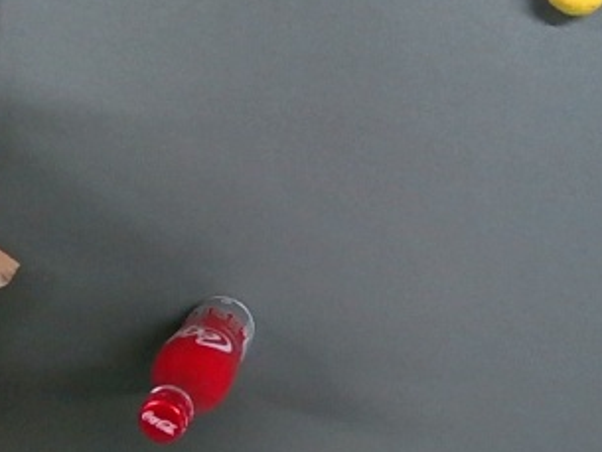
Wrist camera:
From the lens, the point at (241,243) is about 24 in away.
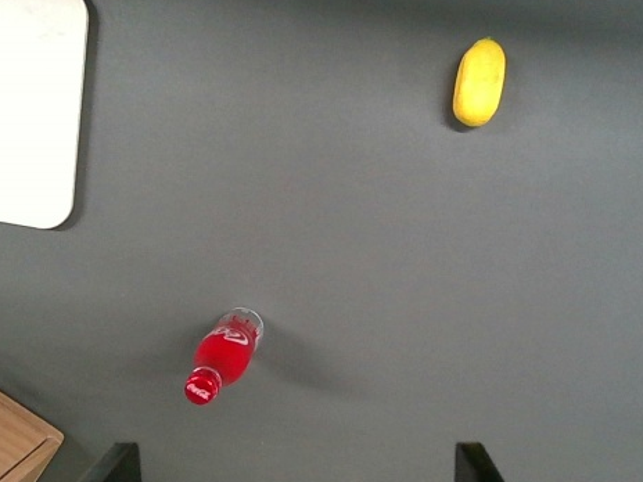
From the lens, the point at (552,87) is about 24 in away.
